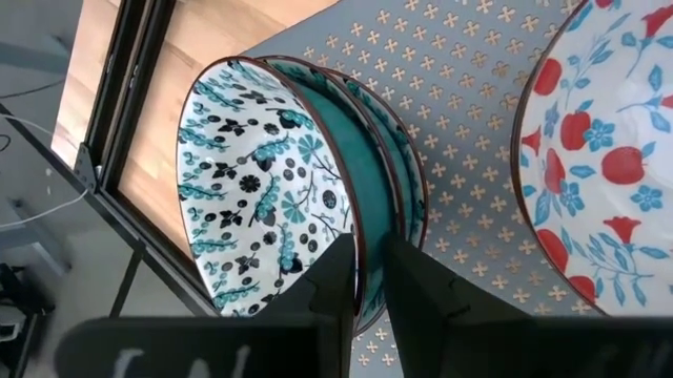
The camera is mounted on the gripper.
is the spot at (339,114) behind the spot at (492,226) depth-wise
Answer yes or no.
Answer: no
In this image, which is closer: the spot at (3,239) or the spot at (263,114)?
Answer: the spot at (263,114)
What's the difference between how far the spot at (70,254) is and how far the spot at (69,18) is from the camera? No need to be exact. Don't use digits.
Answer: thirty-six centimetres
